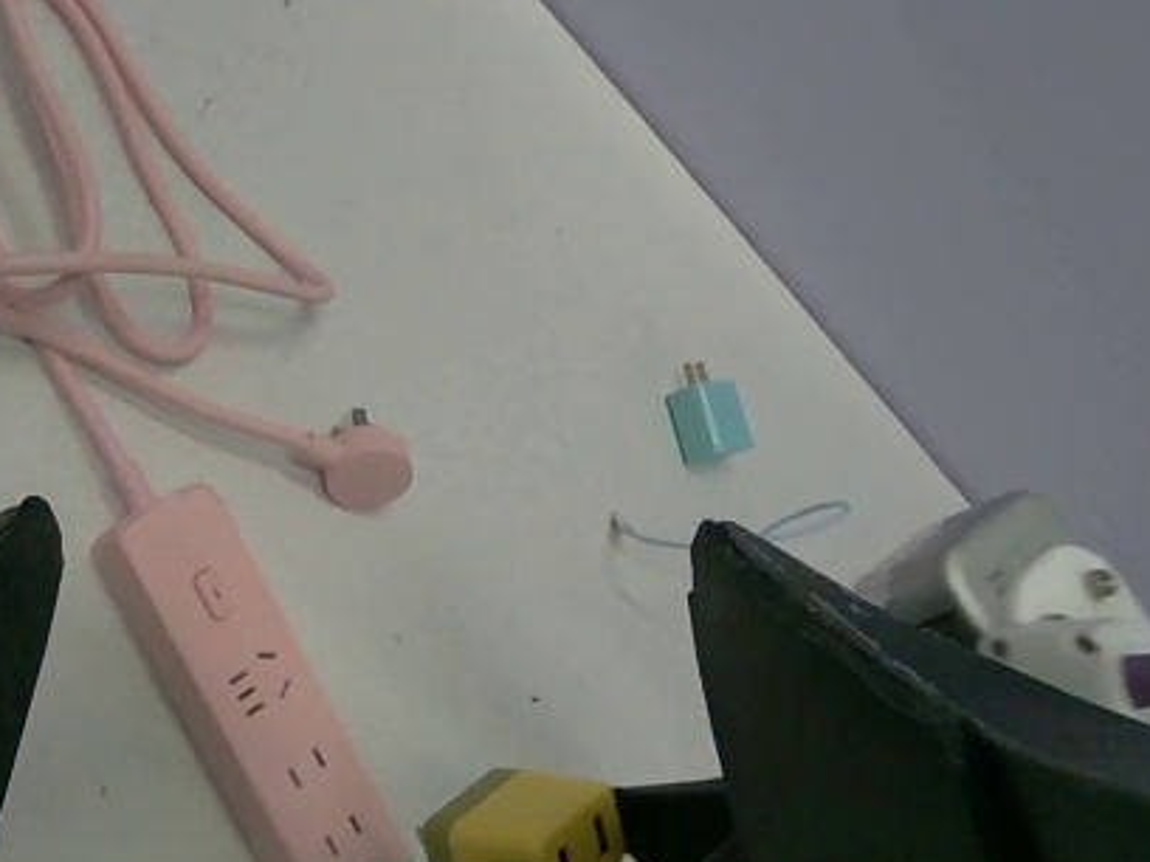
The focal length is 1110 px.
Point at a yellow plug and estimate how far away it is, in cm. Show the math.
Location: (517, 818)
Edge pixels: (426, 848), (615, 812)
Size in pixels = sqrt((615 - 426)^2 + (848 - 812)^2) = 192 px
Real size: about 5.5 cm
Distance from the camera = focal length * real size / size in pixels = 1110 * 5.5 / 192 = 31.8 cm
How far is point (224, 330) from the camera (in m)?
0.46
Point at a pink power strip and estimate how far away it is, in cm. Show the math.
Location: (198, 601)
Edge pixels: (220, 789), (339, 724)
Size in pixels = sqrt((339 - 220)^2 + (789 - 724)^2) = 136 px
Real size: about 4.8 cm
Distance from the camera = focal length * real size / size in pixels = 1110 * 4.8 / 136 = 39.2 cm
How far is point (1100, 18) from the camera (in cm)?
57.6
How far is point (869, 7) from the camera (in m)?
0.62
